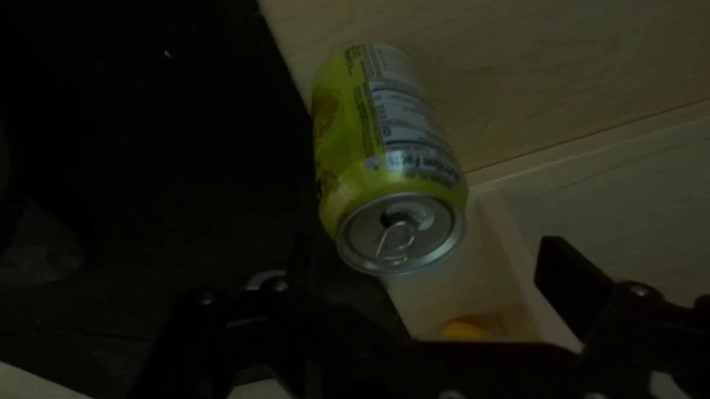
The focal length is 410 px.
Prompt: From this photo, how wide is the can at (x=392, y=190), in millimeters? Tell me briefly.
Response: The width of the can at (x=392, y=190) is 57 millimeters.

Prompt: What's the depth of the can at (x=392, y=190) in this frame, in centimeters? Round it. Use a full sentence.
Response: From the lens, the can at (x=392, y=190) is about 15 centimeters away.

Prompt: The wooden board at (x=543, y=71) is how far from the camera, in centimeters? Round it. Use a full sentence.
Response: The range from the camera to the wooden board at (x=543, y=71) is 26 centimeters.

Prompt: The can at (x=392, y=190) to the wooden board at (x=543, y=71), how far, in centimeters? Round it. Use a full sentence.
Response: The vector from the can at (x=392, y=190) to the wooden board at (x=543, y=71) has a length of 17 centimeters.

